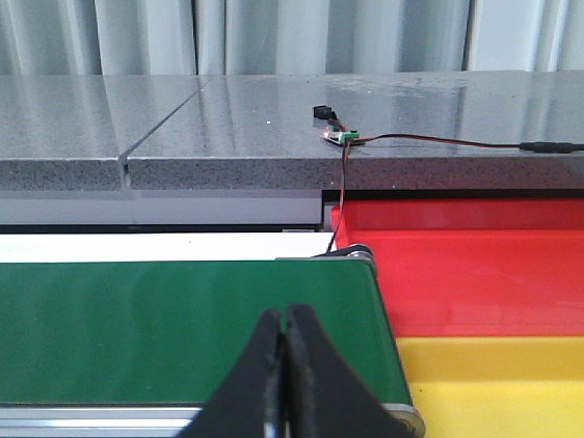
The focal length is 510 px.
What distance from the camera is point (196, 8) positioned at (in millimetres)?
1117

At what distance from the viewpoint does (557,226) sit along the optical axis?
0.59 m

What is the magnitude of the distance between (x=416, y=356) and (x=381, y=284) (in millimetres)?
128

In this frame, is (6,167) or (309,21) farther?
(309,21)

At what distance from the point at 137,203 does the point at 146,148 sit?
0.215ft

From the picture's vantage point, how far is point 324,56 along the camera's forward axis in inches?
45.54

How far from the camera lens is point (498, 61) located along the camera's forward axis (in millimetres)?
1146

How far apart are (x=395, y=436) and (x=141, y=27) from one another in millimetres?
1232

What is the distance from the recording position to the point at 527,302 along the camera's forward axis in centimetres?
46.5

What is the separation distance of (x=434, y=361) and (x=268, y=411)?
327 mm

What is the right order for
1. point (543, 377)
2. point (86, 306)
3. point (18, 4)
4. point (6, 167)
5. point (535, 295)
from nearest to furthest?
point (86, 306) → point (543, 377) → point (535, 295) → point (6, 167) → point (18, 4)

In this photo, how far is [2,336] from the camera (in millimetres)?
318

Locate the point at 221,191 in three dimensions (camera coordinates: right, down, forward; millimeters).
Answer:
(-81, -32, 590)

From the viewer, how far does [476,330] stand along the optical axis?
1.403ft

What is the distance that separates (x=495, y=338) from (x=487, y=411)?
0.166 ft

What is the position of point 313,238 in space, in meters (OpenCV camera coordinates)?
(0.025, 0.022, 0.597)

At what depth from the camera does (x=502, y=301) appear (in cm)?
46.7

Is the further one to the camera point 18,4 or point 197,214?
point 18,4

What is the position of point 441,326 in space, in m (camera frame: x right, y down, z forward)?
(0.124, 0.090, 0.434)

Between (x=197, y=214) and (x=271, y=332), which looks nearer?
(x=271, y=332)

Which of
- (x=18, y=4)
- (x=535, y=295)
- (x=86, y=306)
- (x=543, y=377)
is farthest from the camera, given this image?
(x=18, y=4)

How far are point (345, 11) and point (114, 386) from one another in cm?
105.5

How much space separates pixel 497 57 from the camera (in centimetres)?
114.3
